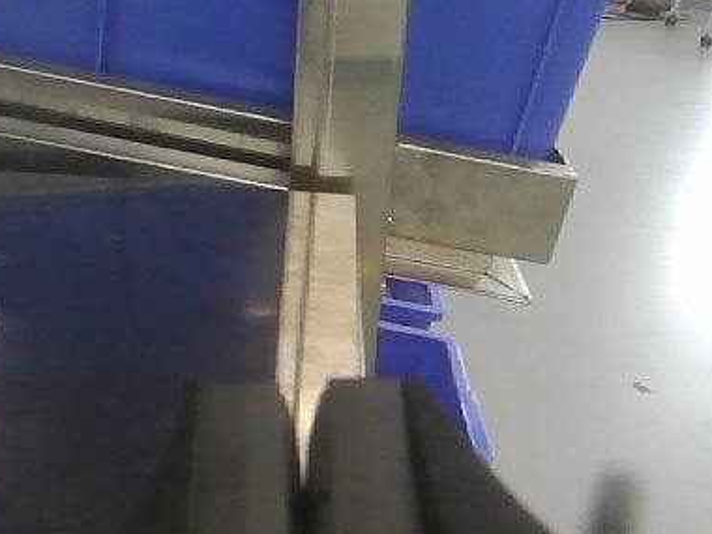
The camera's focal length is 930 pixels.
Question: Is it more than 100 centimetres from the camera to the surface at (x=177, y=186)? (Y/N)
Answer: N

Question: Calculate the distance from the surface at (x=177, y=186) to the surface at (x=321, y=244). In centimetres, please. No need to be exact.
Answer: 11 centimetres

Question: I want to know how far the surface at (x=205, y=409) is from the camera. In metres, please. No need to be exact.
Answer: 0.11 metres

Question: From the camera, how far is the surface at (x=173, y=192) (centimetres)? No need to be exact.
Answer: 55 centimetres

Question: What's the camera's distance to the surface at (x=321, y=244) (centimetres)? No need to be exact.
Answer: 50 centimetres

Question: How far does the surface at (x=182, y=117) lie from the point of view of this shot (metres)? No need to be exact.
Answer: 0.59 metres

